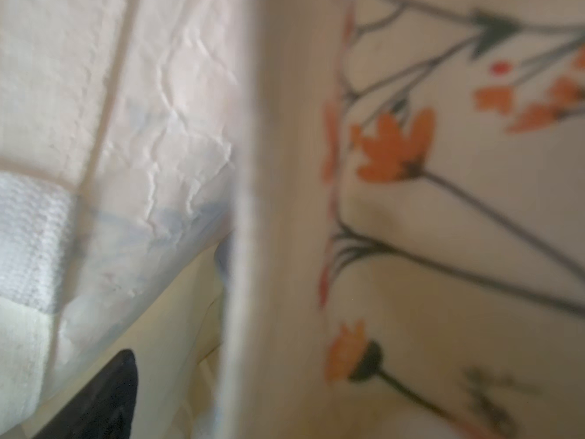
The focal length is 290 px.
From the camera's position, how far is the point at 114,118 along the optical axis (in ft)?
0.192

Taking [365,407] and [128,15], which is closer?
[128,15]

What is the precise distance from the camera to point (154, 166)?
0.214ft

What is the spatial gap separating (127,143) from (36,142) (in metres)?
0.019

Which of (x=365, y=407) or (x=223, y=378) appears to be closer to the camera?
(x=223, y=378)

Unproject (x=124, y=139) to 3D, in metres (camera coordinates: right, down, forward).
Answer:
(-0.038, -0.017, 0.061)

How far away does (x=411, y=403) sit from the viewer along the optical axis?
77 mm

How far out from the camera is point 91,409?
67mm

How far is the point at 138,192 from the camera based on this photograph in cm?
6.7

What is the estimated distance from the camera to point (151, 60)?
0.055 metres

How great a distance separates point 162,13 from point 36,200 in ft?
0.158

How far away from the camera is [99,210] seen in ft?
0.218

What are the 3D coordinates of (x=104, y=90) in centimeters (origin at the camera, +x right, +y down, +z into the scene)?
(-3.9, -2.5, 5.5)

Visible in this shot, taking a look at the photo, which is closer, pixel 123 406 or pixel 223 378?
pixel 223 378

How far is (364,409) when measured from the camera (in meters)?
0.075

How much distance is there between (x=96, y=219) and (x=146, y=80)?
0.114ft

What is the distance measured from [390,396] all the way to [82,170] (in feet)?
0.301

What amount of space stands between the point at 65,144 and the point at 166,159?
2.2 cm

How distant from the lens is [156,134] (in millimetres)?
62

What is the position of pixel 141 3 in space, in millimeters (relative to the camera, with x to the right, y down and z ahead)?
(-29, -38, 50)
